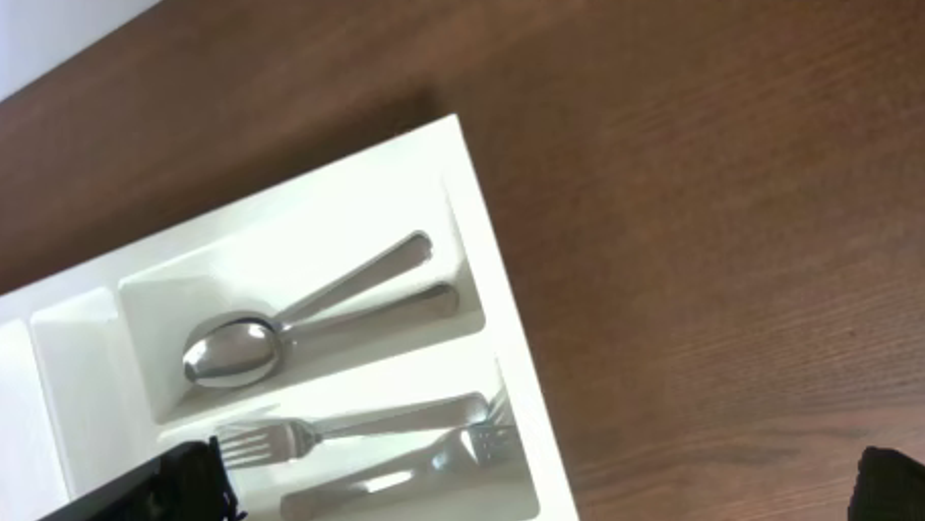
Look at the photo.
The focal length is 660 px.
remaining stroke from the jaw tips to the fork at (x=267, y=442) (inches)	10.5
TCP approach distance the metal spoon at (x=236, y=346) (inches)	11.4
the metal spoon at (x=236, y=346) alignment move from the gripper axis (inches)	7.8 to the left and 6.9 down
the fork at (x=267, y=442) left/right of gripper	left
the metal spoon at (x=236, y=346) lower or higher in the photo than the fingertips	higher
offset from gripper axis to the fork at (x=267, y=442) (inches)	7.1 to the left and 9.2 down
